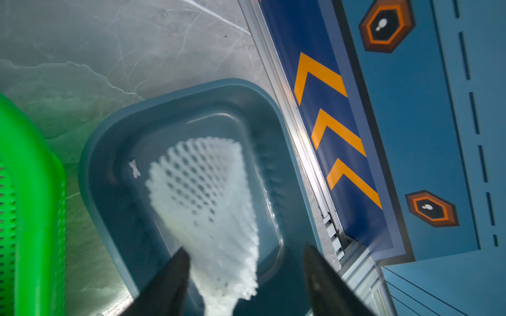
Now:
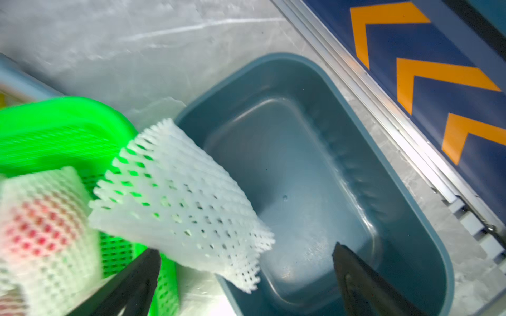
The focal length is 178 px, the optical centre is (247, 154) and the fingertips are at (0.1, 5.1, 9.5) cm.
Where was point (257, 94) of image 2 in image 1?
[211, 105]
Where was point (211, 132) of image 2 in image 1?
[155, 127]
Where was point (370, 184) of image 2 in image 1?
[285, 196]
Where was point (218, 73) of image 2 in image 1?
[166, 59]
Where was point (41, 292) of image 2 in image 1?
out of view
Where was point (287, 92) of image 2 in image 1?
[240, 112]
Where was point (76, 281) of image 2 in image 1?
out of view
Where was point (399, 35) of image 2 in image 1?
[326, 94]
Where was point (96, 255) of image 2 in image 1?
out of view
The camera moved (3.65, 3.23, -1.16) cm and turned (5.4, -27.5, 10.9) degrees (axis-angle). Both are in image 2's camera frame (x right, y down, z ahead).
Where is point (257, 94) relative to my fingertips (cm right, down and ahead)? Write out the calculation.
Match in image 1: (211, 105)
Lens distortion: small
Corrected for the turn = (211, 105) rotated by (-5.4, 27.5, -10.9) degrees = (291, 122)
Shift in x = 291 − 257 = 34 px
Pixels from centre = 291 − 247 = 44 px
Depth = (focal length × move right − pixels from centre × move ahead) ÷ shift = (178 × 3.65 − 44 × (-1.16)) ÷ 34 = (649.7 − (-51.04)) ÷ 34 = 700.74 ÷ 34 = 20.6 cm
Right of the camera ≈ 1.1 cm
Down from the camera ≈ -6.5 cm
Offset = (right, down, depth) − fingertips = (1.1, -6.5, 20.6) − (0.1, 5.1, 9.5) = (1.0, -11.6, 11.1) cm
Between the fingers? no
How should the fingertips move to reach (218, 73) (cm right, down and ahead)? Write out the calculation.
Match in image 1: (166, 59)
Lens distortion: small
Corrected for the turn = (166, 59) rotated by (-5.4, 27.5, -10.9) degrees = (245, 95)
Shift in x = 245 − 218 = 27 px
Pixels from centre = 245 − 247 = -2 px
Depth = (focal length × move right − pixels from centre × move ahead) ÷ shift = (178 × 3.65 − (-2) × (-1.16)) ÷ 27 = (649.7 − 2.32) ÷ 27 = 647.38 ÷ 27 = 24.0 cm
Right of the camera ≈ -3.9 cm
Down from the camera ≈ -10.2 cm
Offset = (right, down, depth) − fingertips = (-3.9, -10.2, 24.0) − (0.1, 5.1, 9.5) = (-4.0, -15.3, 14.5) cm
Between the fingers? no
